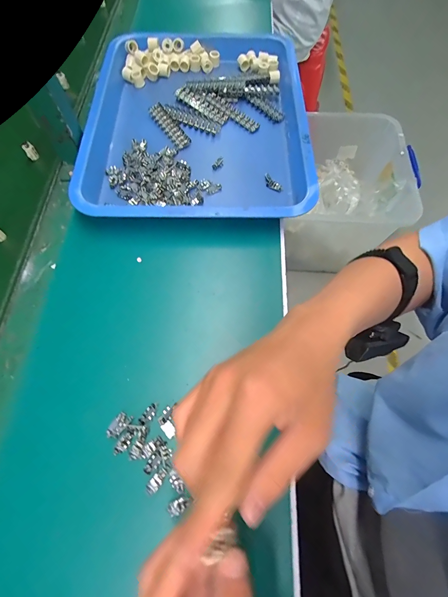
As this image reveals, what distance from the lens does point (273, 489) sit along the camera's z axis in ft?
0.538

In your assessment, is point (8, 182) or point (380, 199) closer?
point (8, 182)

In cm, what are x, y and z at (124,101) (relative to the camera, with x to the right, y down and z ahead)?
(-18.2, -36.0, 53.0)

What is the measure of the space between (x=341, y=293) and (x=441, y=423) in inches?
5.91

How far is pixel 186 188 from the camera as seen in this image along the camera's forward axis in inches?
16.85

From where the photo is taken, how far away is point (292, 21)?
98.7 centimetres

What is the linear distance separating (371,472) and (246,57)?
71.1cm

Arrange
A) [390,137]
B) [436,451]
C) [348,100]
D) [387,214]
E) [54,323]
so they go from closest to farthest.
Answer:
[436,451] → [54,323] → [387,214] → [390,137] → [348,100]

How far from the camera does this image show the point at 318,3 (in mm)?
960

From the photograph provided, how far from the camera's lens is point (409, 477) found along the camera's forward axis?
0.284m

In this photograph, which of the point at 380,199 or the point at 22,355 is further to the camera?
the point at 380,199

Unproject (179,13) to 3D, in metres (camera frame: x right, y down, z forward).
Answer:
(-0.118, -0.750, 0.763)

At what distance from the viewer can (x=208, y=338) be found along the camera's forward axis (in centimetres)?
48.9

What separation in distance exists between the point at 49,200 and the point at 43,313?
184 millimetres

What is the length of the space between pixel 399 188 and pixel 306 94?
787 mm

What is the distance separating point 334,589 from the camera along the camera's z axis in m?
0.393

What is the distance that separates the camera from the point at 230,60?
22.42 inches

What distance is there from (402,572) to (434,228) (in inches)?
13.86

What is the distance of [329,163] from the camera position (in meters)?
1.212

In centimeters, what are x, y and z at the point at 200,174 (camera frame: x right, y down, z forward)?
(-3.6, -18.9, 44.2)

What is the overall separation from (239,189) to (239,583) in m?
0.423

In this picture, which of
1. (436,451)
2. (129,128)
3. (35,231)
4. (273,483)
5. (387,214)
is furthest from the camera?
(387,214)

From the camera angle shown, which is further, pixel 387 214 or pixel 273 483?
pixel 387 214
